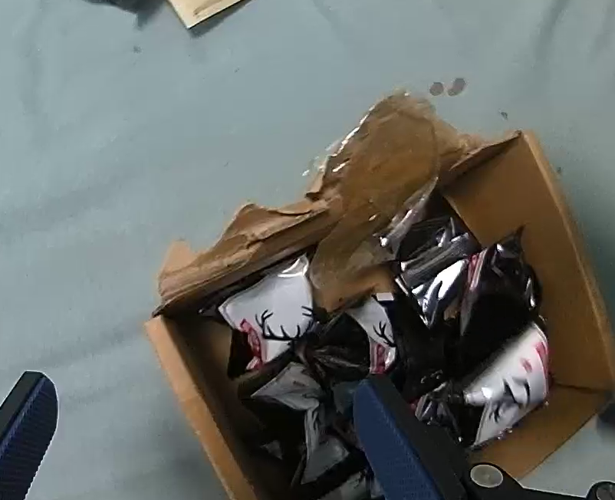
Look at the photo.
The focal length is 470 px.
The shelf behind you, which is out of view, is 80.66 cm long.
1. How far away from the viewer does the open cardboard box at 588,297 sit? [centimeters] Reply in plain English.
The camera sees the open cardboard box at 588,297 at a depth of 19.0 cm.
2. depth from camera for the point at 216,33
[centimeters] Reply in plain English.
Along the camera's viewing axis, the point at 216,33 is 24.9 cm out.
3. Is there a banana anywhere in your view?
No, there is no banana in view.
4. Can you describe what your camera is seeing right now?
A torn-open cardboard box holding shiny black, white and red packets sits on a pale blue-green cloth, with dark blue gripper fingers at the bottom of the view.
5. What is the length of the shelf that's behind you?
80.66 cm
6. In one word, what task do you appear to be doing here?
Picking
